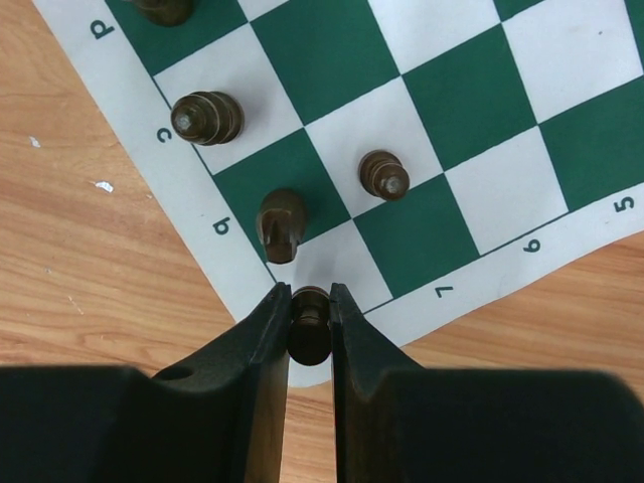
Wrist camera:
how far is the spot at pixel [323, 90] from the spot at pixel [37, 260] in real life
I need it in m. No need to be exact. Reply in plain English. Answer: Measured in 3D, the distance from the spot at pixel [37, 260] to the spot at pixel [323, 90] is 0.12 metres.
The spot at pixel [90, 58] is it farther from camera than the spot at pixel [38, 325]? Return a boolean. Answer: false
the depth at the spot at pixel [323, 90] in m? No need to be exact. Reply in plain English. Answer: The spot at pixel [323, 90] sits 0.15 metres from the camera.
Is the spot at pixel [37, 260] more distant from the camera than 0.1 metres? Return a boolean. Answer: true
